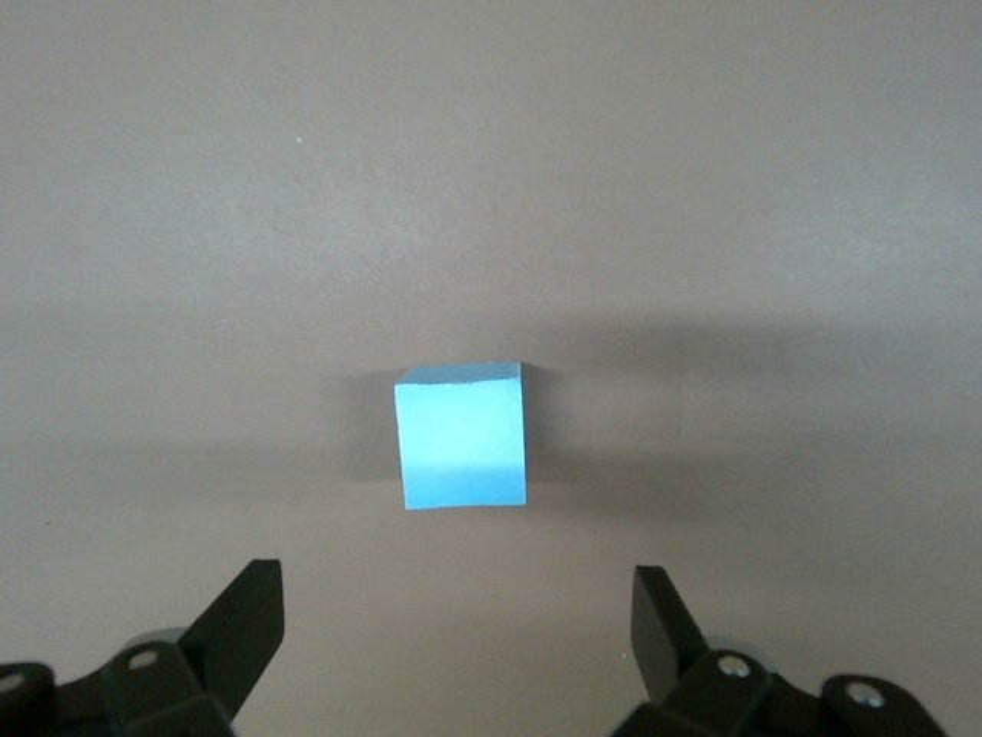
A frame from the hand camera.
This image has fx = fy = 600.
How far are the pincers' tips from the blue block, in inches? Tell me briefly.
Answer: I estimate 4.4 inches.
